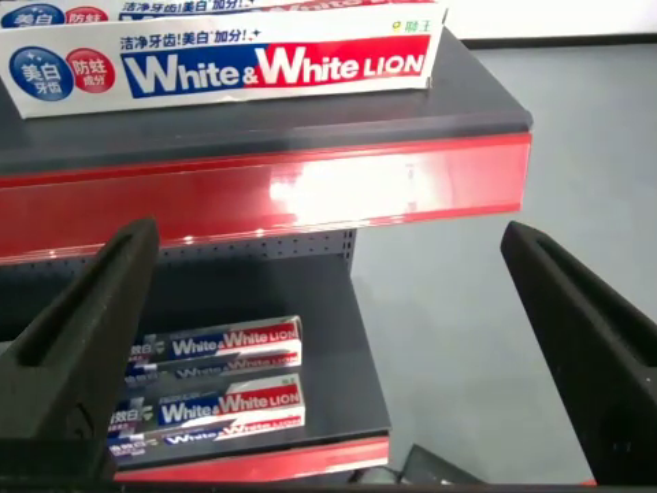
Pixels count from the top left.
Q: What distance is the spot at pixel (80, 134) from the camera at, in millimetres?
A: 209 mm.
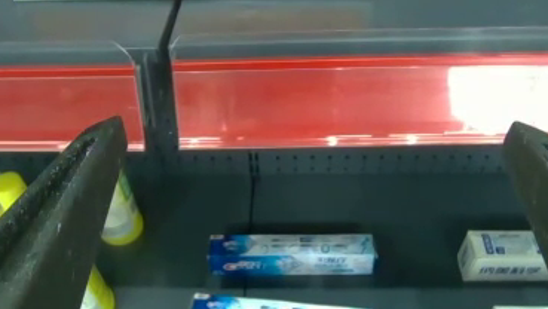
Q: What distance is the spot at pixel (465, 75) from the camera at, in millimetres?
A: 217 mm.
